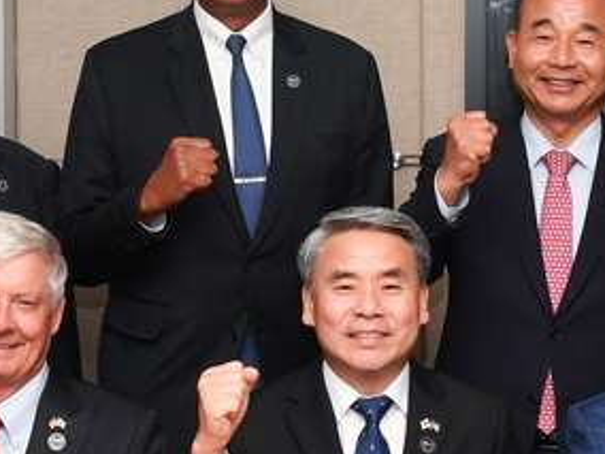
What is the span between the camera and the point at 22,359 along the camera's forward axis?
2.72m

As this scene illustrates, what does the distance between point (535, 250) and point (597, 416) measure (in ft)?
1.91

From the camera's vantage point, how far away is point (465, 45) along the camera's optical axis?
4.04m

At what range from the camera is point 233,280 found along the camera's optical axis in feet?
10.9

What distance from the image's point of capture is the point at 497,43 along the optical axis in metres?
4.01

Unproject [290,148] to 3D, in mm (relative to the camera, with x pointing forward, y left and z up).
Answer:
(3368, 22, 158)

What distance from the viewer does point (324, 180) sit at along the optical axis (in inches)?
133

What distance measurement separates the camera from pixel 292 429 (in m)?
2.69

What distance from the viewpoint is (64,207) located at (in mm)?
3374

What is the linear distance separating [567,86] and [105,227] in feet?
2.99

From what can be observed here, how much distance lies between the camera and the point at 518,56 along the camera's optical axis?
10.3ft

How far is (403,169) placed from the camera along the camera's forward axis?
4.10 meters

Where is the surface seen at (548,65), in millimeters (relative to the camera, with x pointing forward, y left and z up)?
(3092, -456, 300)

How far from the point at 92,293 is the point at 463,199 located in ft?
4.22

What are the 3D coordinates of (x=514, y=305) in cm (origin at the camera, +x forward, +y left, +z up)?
(310, -39, -15)

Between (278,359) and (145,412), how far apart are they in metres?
0.62

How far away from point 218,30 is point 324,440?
1.09 meters
